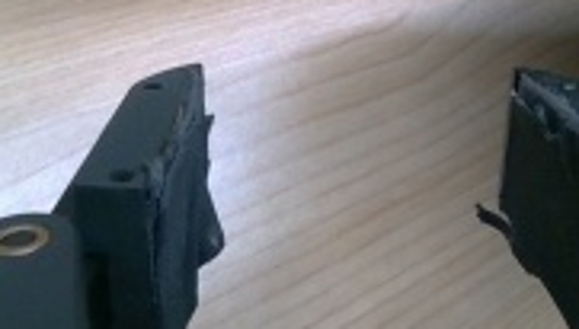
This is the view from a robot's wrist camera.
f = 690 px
Input: What's the depth to the surface at (123, 62)? Round it.
Output: 18 centimetres.
Input: If I'm looking through this camera, how far away is the surface at (231, 314)? Round it.
Output: 16 centimetres.
Input: quick q: the surface at (532, 126) under 20 centimetres from the cam? Reply YES or NO.
Output: YES.
Input: Which object has the greater depth, the surface at (247, 119) or the surface at (398, 7)?
Output: The surface at (398, 7).
Input: For this image, is the surface at (318, 212) less than 10 centimetres away from the camera? Reply YES or NO.
Output: NO.
